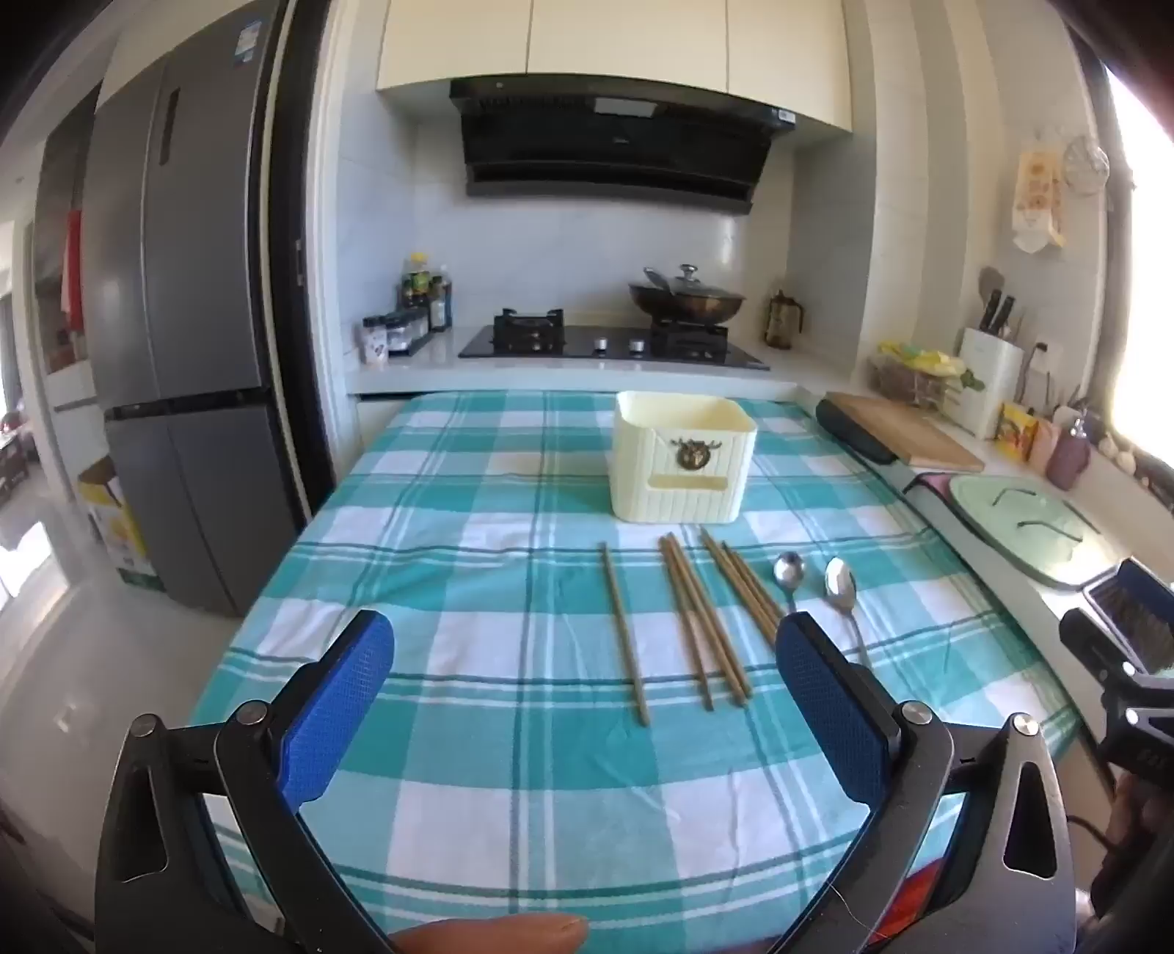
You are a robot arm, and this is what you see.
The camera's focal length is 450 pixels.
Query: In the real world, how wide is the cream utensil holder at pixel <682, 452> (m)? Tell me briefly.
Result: Roughly 0.158 meters.
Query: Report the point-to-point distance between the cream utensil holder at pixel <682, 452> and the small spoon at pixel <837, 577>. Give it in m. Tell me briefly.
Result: 0.218 meters
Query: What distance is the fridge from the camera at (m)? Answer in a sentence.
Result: It's about 0.788 meters away.
